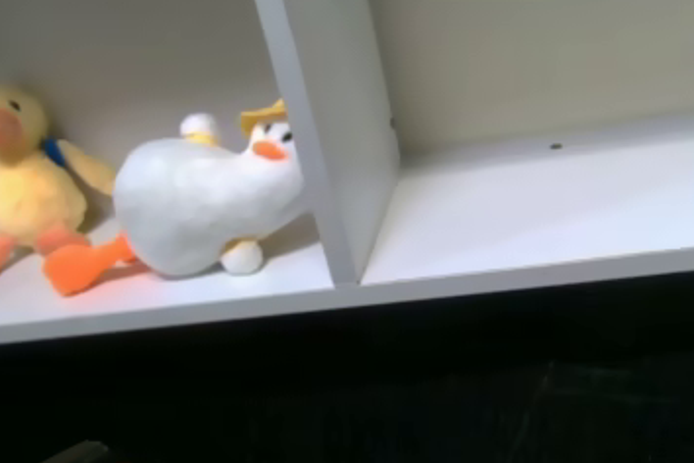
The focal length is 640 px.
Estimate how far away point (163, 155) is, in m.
0.34
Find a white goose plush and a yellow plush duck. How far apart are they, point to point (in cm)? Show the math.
White goose plush: pixel (204, 199), depth ≈ 33.6 cm
Yellow plush duck: pixel (30, 205), depth ≈ 42.3 cm
Gap in the image plane ≈ 14.7 cm
Depth gap = 42.3 − 33.6 = 8.7 cm
Straight-line distance = √(gap in the image plane² + depth gap²) = √(14.7² + 8.7²) = 17.1 cm
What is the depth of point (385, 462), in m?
0.34
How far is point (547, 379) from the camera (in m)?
0.37
